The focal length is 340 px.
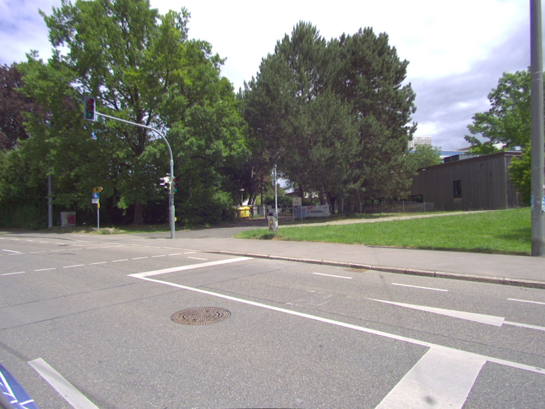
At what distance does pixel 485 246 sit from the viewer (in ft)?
33.6

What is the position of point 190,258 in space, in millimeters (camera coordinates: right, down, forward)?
(-2781, 1772, 11548)

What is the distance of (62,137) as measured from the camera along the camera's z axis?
2515 centimetres

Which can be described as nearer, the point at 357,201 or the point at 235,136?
the point at 235,136

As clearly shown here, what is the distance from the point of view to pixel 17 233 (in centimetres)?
2841

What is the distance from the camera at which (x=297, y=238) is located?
14.7 meters

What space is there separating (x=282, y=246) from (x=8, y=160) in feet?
103

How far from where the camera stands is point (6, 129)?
128ft

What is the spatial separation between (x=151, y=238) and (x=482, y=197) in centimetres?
2709

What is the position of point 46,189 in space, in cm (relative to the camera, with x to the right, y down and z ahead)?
(-2044, -130, 3043)

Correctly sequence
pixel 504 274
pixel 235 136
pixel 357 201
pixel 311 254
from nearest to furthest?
pixel 504 274, pixel 311 254, pixel 235 136, pixel 357 201

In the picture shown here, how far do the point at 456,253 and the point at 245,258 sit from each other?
6.44 meters

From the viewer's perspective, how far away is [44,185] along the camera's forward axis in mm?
29432

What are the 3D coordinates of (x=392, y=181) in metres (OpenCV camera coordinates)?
(10.23, -1.87, 29.13)

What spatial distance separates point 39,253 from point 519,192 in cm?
3264

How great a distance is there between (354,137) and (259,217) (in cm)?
2031

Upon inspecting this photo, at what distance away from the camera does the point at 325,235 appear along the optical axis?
15.0m

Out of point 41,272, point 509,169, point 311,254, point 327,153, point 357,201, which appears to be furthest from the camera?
point 357,201

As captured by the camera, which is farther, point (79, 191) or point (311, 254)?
point (79, 191)

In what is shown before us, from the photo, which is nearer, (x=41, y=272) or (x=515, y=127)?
(x=41, y=272)

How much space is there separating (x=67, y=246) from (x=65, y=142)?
10908 mm

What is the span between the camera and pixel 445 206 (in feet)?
111

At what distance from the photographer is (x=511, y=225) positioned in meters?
14.5
